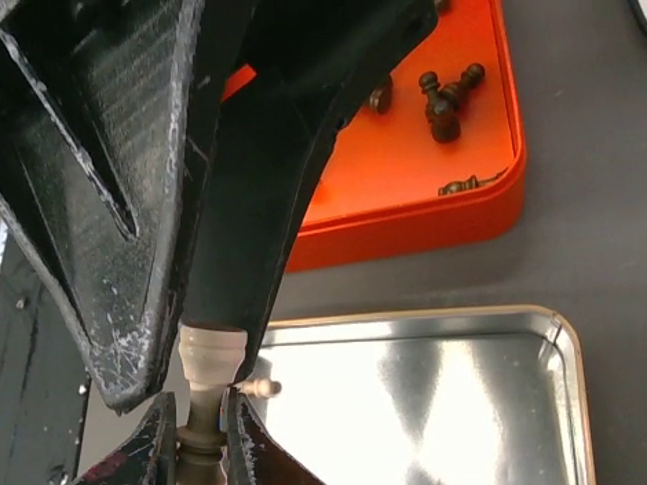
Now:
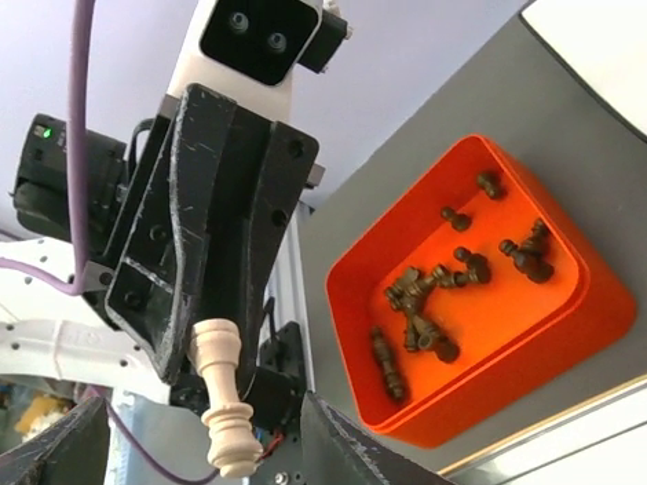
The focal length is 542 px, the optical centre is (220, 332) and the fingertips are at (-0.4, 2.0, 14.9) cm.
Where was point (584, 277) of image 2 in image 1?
[510, 178]
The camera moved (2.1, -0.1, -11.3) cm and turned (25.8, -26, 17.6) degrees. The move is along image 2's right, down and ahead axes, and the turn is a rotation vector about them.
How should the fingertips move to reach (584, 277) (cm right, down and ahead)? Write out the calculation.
Same point in image 1: (510, 178)
Lens distortion: small
Without the rotation = (510, 178) rotated by (-25.8, 26, -17.6) degrees = (860, 260)
Shift in x = 860 - 584 = 276 px
Pixels from centre = 860 - 220 = 640 px
Depth = (focal length × move right - pixels from centre × move ahead) / shift = (542 × 2.1 - 640 × (-11.3)) / 276 = (1138.2 - (-7232)) / 276 = 8370.2 / 276 = 30.3 cm
Right of the camera ≈ 20.7 cm
Down from the camera ≈ -3.1 cm
From the fingertips = (right, down, depth) - fingertips = (20.7, -3.1, 30.3) - (-0.4, 2.0, 14.9) = (21.1, -5.1, 15.4) cm
Is that point where the fingertips would close? no
